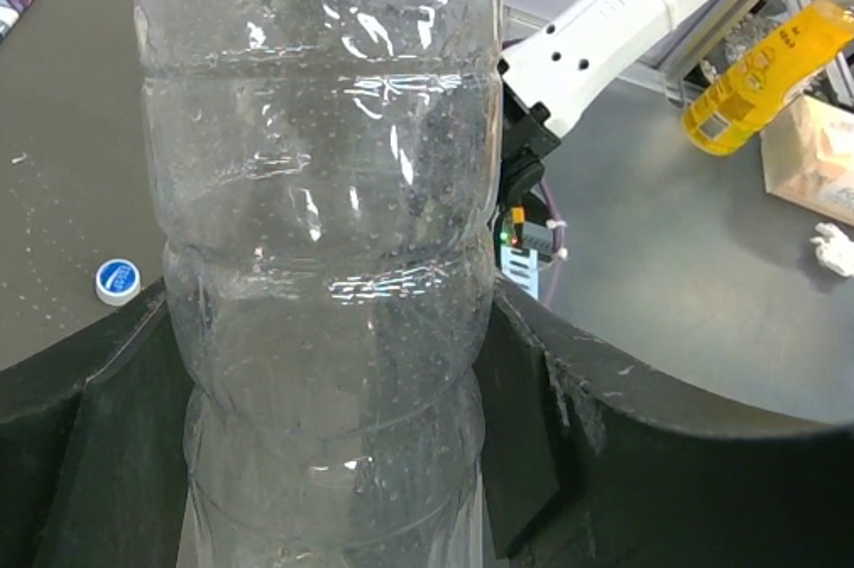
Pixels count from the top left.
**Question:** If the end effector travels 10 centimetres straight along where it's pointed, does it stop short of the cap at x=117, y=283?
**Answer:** Yes.

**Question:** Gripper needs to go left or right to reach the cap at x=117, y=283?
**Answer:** Left.

